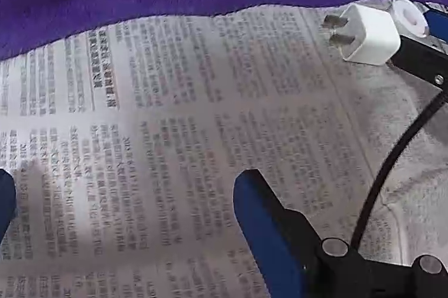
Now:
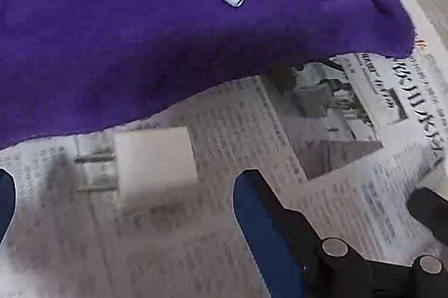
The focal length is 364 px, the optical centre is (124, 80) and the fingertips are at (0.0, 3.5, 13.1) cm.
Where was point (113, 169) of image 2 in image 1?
[347, 29]
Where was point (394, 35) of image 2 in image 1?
out of view
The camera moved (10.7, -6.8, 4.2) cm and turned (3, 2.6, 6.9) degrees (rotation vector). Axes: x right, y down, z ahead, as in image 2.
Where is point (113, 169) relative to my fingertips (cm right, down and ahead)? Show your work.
In image 1: (347, 29)
Lens distortion: too large to triangulate
Depth: about 14.9 cm
Right of the camera = (x - centre x) * depth / focal length = (113 - 124) * 14.9 / 364 = -0.5 cm
Down from the camera = (y - centre y) * depth / focal length = (169 - 80) * 14.9 / 364 = 3.6 cm
From the fingertips = (right, down, depth) - fingertips = (-0.5, 3.6, 14.9) - (0.0, 3.5, 13.1) = (-0.5, 0.1, 1.8) cm
Between the fingers? no
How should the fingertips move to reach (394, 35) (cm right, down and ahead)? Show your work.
In image 1: out of view, so can't triangulate
Depth: about 18.3 cm
Right of the camera: about 17.1 cm
Down from the camera: about -2.8 cm
From the fingertips = (right, down, depth) - fingertips = (17.1, -2.8, 18.3) - (0.0, 3.5, 13.1) = (17.1, -6.3, 5.2) cm
Between the fingers? no
